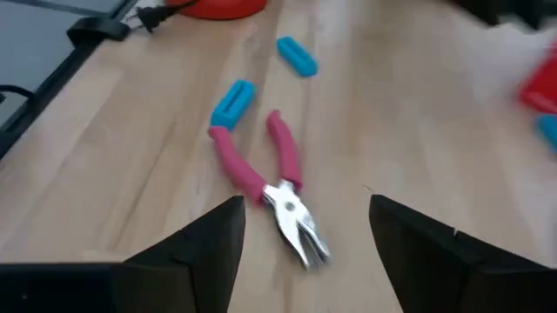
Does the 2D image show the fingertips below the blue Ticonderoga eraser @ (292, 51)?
yes
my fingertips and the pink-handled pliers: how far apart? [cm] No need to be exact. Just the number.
10
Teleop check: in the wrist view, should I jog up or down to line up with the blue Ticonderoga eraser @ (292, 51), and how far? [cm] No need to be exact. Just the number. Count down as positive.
-6
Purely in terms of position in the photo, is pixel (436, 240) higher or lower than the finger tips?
lower
